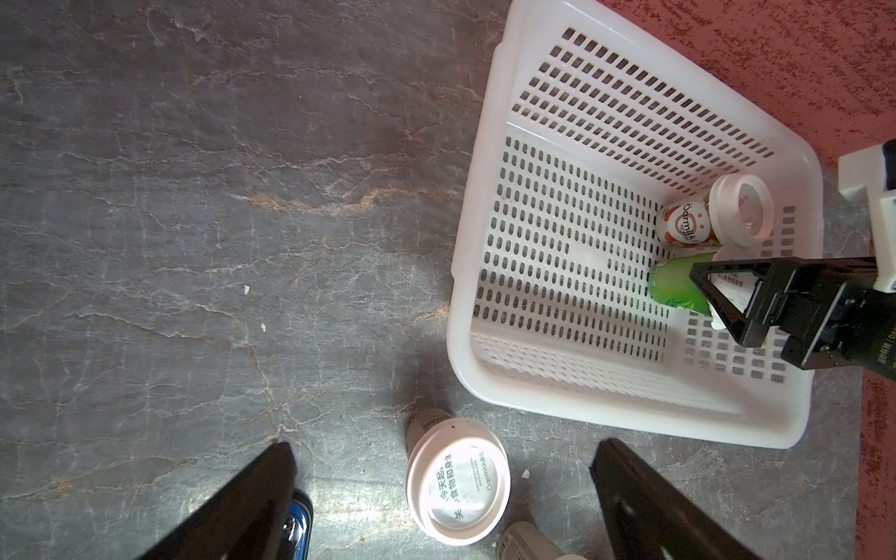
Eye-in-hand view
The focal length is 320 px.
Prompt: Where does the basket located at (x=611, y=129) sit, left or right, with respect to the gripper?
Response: Right

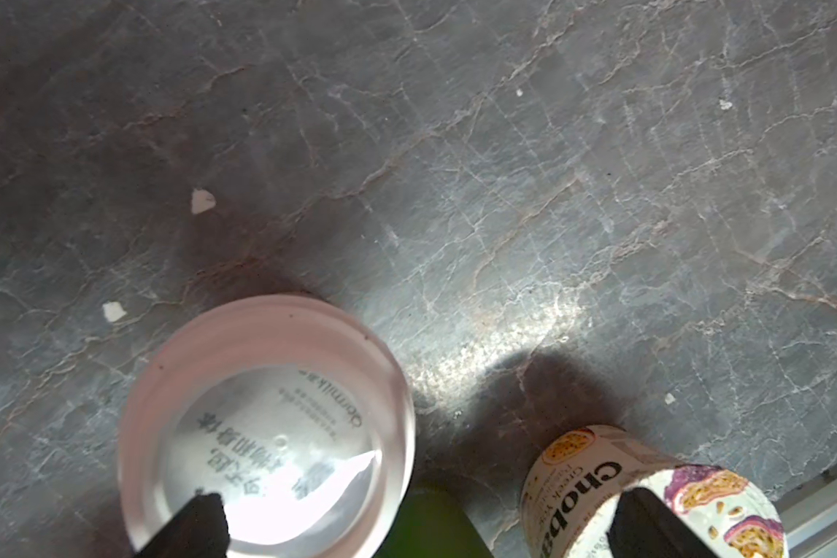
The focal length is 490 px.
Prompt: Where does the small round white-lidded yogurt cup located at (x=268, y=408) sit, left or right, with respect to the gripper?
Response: Left

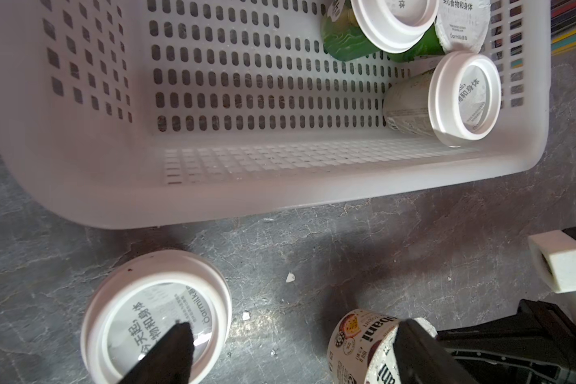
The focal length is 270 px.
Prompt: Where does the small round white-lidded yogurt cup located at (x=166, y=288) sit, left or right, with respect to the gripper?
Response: Left

